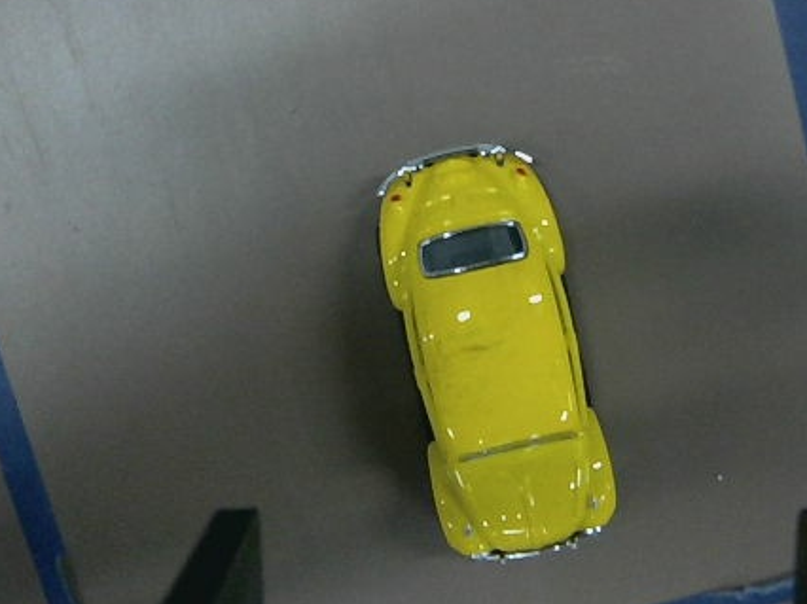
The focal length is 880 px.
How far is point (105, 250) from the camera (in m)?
0.24
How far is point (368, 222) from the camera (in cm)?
24.3
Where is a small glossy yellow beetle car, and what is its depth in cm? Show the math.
Pixel: (470, 233)
Endpoints: (449, 150), (537, 551)
Span in pixels = √((537 - 449)² + (551 - 150)²) = 411 px
Real span ≈ 10.8 cm
Depth = focal length × real span / span in pixels = 880 × 10.8 / 411 = 23.1 cm
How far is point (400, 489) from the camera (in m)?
0.25
